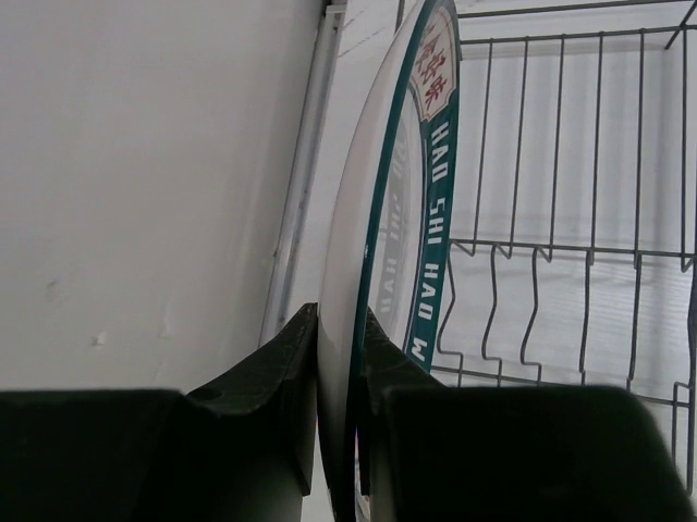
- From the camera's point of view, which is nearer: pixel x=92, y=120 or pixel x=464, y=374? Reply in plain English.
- Pixel x=92, y=120 is closest.
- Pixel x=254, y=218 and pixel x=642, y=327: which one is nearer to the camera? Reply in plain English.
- I'd say pixel x=642, y=327.
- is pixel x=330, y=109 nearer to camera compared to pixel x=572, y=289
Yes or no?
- no
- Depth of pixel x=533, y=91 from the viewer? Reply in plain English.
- 38.8 centimetres.
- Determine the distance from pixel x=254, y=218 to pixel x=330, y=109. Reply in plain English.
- Close to 14.0 centimetres.
